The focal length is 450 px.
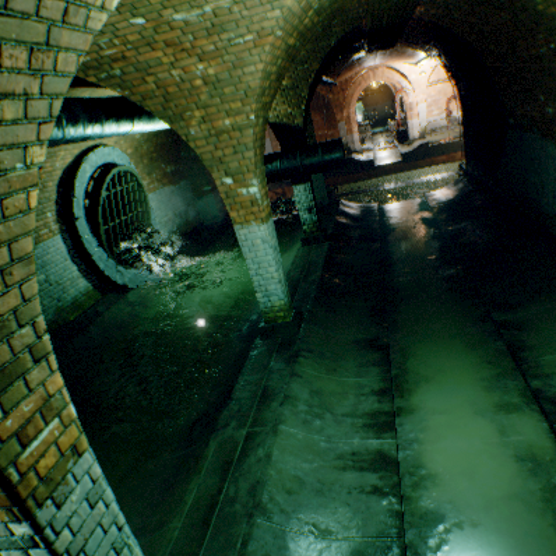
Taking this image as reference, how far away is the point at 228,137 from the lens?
19.7 feet

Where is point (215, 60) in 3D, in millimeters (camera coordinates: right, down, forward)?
(-644, -2332, 5206)

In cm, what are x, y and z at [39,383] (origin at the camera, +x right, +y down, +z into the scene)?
(-108, 50, 213)

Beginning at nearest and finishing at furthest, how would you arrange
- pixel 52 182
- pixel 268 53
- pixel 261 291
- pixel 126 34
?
1. pixel 126 34
2. pixel 268 53
3. pixel 261 291
4. pixel 52 182

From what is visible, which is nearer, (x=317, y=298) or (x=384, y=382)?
(x=384, y=382)

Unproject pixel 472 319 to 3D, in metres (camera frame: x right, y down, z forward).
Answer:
(3.22, 0.69, 7.05)

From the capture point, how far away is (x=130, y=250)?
12.2m

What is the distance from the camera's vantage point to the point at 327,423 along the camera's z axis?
5171mm

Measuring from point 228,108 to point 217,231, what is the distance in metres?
11.6

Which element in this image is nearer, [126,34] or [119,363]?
[126,34]

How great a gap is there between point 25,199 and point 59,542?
1.56 meters

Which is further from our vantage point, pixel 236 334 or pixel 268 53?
pixel 236 334

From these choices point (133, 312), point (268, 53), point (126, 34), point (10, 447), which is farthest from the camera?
point (133, 312)

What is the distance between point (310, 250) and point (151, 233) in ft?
15.4

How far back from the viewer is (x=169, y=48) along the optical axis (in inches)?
198

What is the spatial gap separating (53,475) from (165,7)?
4156 millimetres

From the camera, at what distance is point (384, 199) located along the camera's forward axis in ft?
93.2

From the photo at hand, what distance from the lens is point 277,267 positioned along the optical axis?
6815 mm

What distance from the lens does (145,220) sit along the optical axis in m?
12.8

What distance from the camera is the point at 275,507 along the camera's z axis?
3.98 metres

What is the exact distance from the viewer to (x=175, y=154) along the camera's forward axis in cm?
1586

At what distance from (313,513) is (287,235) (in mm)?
11260

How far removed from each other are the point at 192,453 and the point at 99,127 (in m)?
5.17
